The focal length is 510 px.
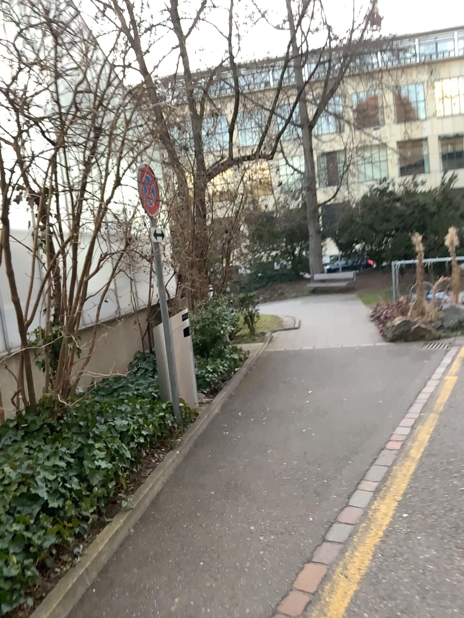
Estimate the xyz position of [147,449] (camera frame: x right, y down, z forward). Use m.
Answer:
(-0.63, 1.11, 3.87)

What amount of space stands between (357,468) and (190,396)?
172 centimetres

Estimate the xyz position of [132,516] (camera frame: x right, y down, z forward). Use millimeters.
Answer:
(-577, 1263, 3016)

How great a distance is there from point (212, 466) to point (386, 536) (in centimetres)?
147

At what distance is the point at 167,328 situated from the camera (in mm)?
4723

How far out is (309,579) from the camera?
2.39 m

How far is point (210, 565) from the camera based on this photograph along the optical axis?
258 cm

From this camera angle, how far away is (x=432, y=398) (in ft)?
15.8

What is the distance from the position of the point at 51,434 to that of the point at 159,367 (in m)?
1.37

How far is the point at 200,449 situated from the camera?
418 cm

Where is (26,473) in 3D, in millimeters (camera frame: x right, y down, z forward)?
(-1161, 972, 2912)

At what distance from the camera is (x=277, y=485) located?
11.1 ft

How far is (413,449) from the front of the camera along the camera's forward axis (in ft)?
12.4

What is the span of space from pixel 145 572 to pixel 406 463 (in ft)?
6.36

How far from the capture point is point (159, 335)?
4.70 metres

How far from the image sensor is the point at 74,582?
2.43 meters

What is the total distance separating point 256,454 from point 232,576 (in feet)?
4.99
